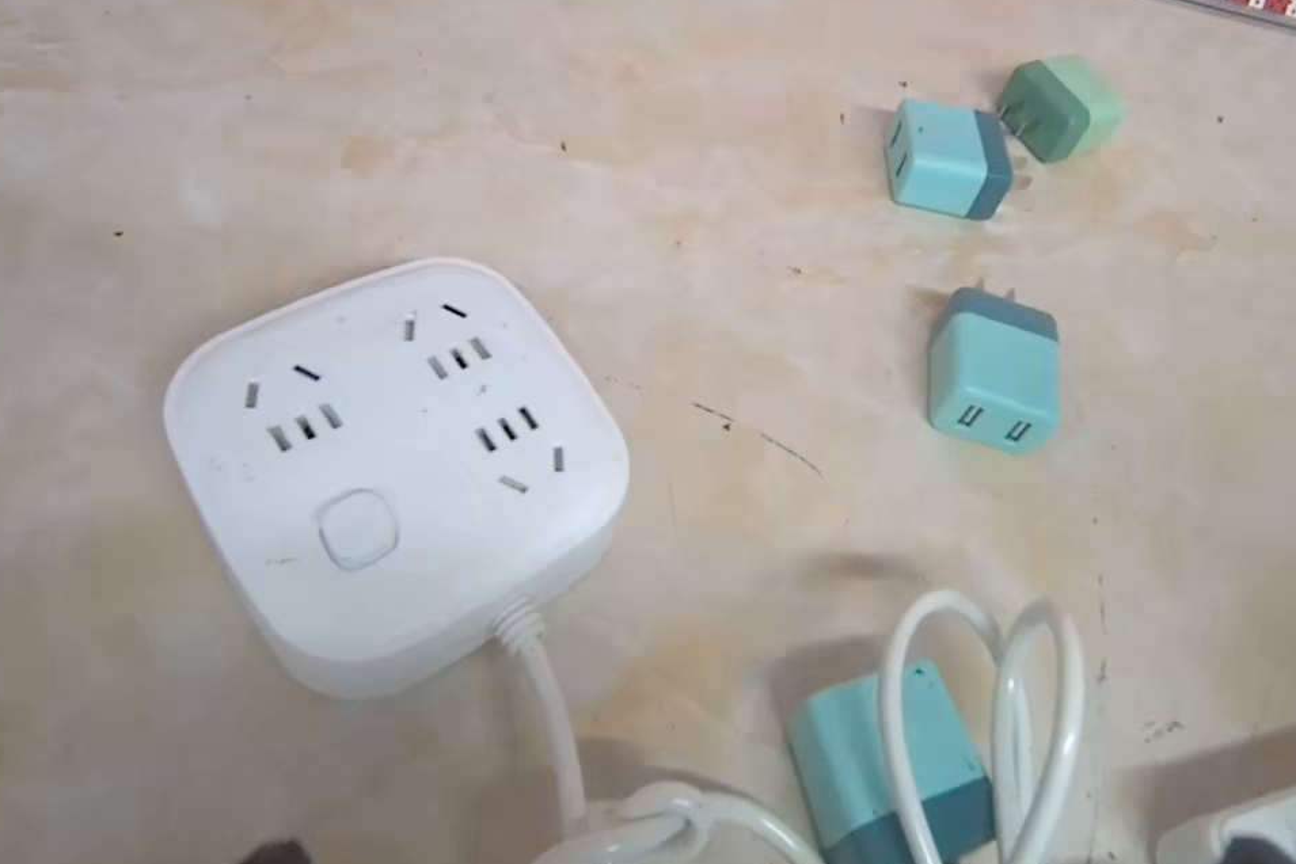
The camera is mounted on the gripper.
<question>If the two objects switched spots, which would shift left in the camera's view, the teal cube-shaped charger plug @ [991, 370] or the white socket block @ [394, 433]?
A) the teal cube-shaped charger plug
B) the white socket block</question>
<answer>A</answer>
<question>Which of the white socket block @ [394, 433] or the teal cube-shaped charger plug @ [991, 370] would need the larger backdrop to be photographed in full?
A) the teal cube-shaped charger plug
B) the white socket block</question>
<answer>B</answer>
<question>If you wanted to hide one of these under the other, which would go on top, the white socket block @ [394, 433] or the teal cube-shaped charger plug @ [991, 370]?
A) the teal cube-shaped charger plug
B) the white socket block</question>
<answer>B</answer>
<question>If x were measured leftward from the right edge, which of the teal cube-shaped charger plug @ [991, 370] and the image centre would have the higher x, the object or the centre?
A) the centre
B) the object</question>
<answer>A</answer>
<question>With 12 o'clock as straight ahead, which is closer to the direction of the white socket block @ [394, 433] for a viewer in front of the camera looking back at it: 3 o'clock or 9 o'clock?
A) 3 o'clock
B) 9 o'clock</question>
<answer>A</answer>
